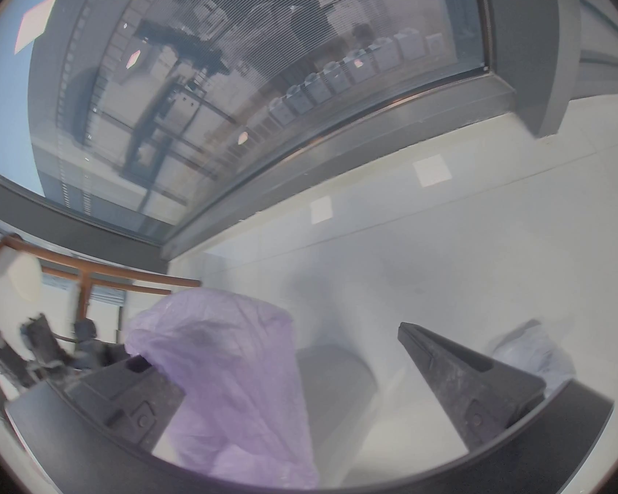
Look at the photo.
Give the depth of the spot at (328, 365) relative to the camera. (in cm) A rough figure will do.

approx. 30cm

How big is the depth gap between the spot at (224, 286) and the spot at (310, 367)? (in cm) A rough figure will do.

approx. 20cm

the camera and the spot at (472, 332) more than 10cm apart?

yep

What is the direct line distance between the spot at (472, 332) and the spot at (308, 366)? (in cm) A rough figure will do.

approx. 28cm

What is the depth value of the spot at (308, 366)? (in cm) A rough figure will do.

approx. 32cm

